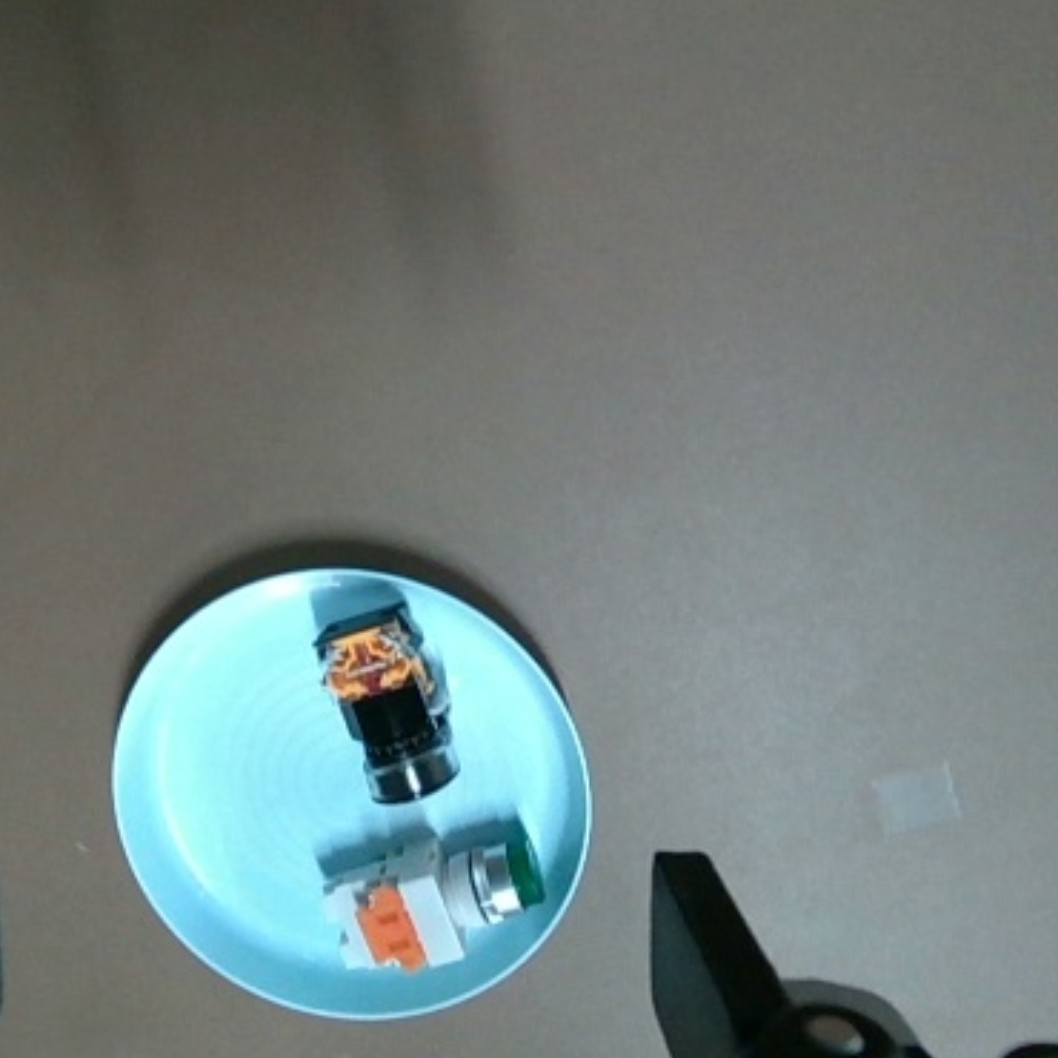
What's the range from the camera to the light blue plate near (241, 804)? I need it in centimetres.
44.1 centimetres.
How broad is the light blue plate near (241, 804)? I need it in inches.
7.2 inches.
